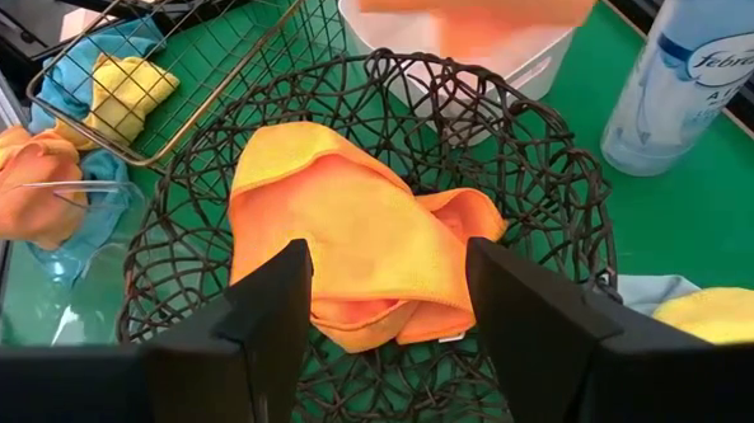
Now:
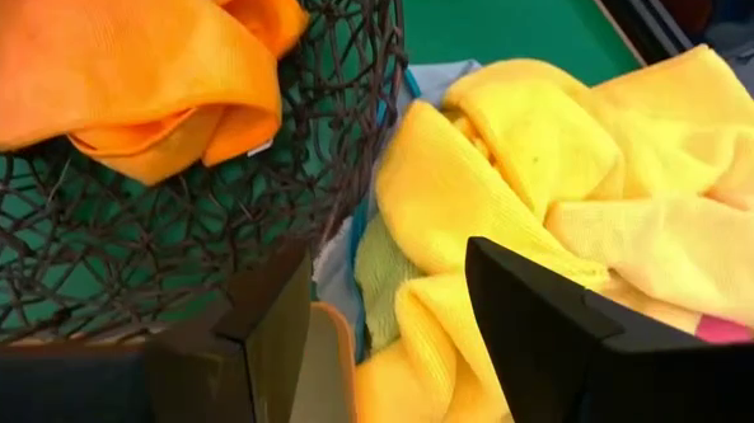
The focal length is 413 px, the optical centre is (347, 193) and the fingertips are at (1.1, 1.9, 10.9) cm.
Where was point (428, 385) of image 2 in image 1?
out of view
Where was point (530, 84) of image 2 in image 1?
out of view
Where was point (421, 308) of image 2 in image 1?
out of view
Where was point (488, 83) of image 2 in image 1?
[710, 318]
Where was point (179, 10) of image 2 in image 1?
[401, 219]
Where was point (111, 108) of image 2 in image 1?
[337, 287]
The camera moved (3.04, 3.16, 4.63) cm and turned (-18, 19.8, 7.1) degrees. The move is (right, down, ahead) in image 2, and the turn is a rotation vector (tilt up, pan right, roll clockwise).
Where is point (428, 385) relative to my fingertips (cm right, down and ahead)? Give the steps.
Same point in image 1: out of view, so can't triangulate
Depth: about 18.6 cm
Right of the camera = (x - centre x) * depth / focal length = (428 - 347) * 18.6 / 413 = 3.6 cm
Down from the camera = (y - centre y) * depth / focal length = (385 - 193) * 18.6 / 413 = 8.6 cm
Offset = (right, down, depth) - fingertips = (3.6, 8.6, 18.6) - (1.1, 1.9, 10.9) = (2.5, 6.7, 7.7) cm
If I closed now, would that point be between the fingertips? no
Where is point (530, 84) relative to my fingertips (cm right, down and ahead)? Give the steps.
Same point in image 1: out of view, so can't triangulate
Depth: about 23.0 cm
Right of the camera = (x - centre x) * depth / focal length = (530 - 347) * 23.0 / 413 = 10.2 cm
Down from the camera = (y - centre y) * depth / focal length = (84 - 193) * 23.0 / 413 = -6.1 cm
Offset = (right, down, depth) - fingertips = (10.2, -6.1, 23.0) - (1.1, 1.9, 10.9) = (9.1, -8.0, 12.1) cm
If I closed now, would that point be between the fingertips? no
